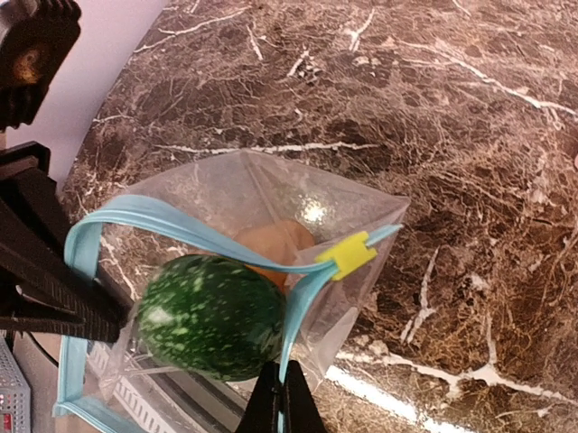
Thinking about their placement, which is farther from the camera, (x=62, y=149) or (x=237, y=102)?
(x=62, y=149)

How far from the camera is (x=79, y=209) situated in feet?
1.44

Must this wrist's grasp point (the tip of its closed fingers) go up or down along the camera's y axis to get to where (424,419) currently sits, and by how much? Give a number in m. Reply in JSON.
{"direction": "down", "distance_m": 0.092}

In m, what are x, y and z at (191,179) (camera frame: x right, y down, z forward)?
(-0.097, -0.040, 0.323)

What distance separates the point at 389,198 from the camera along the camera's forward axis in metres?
0.23

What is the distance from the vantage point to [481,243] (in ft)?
0.61

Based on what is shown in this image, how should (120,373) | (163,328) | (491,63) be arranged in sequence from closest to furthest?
1. (163,328)
2. (491,63)
3. (120,373)

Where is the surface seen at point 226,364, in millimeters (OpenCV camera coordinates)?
(-17, 45, 87)

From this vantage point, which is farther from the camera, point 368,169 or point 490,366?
point 368,169

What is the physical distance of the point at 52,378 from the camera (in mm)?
379

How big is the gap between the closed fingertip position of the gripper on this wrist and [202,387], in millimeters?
207

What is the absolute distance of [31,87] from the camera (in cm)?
7.7

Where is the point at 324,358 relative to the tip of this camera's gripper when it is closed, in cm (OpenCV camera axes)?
(3.3, 5.5, 12.2)

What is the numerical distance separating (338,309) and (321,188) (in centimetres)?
10.0

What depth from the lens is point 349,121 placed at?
10.22 inches

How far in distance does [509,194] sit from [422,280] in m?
0.09

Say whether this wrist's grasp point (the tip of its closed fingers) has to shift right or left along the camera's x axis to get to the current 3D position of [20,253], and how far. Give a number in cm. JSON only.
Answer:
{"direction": "left", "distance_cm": 9.3}

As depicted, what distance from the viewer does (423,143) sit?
225 millimetres

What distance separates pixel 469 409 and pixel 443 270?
104 millimetres

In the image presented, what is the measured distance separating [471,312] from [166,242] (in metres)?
0.29

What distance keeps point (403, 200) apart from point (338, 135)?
82 millimetres

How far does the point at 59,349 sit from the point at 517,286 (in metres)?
0.59

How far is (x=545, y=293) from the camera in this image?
15.6cm

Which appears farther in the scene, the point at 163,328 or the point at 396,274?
the point at 396,274

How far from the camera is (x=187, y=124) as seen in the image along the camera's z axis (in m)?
0.36

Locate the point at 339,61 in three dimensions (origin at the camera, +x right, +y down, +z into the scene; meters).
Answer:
(0.059, -0.156, 0.281)

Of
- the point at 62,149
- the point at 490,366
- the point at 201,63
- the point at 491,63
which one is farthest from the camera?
the point at 62,149
